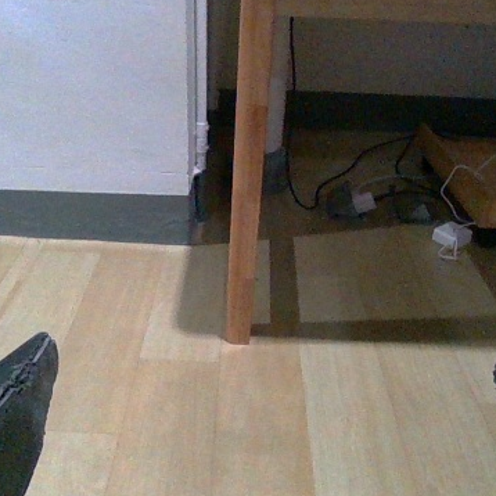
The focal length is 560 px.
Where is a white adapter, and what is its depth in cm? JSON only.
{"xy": [450, 234], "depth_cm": 112.9}
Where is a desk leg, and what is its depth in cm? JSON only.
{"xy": [252, 64], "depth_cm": 64.6}
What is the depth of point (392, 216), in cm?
122.5
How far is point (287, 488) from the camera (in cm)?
65.1
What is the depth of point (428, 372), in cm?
82.2
